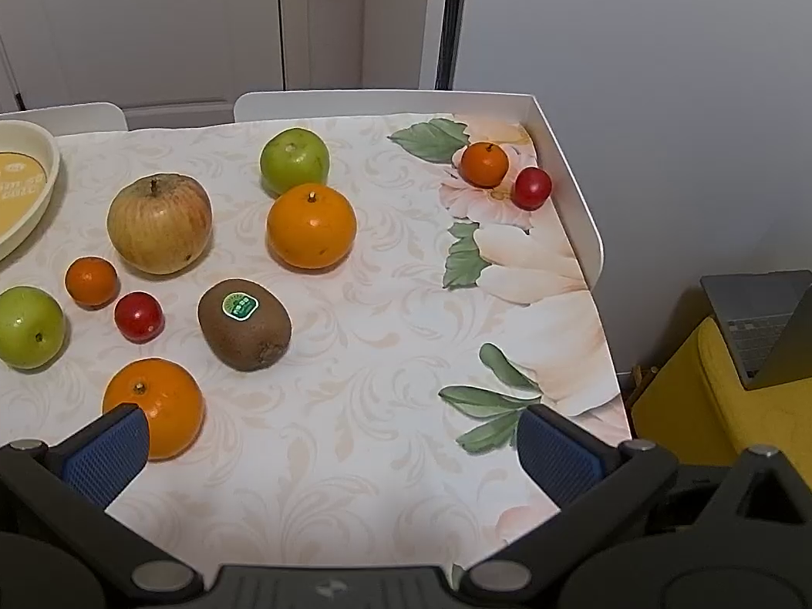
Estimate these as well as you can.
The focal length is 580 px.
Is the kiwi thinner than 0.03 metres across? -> No
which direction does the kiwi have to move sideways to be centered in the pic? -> Right
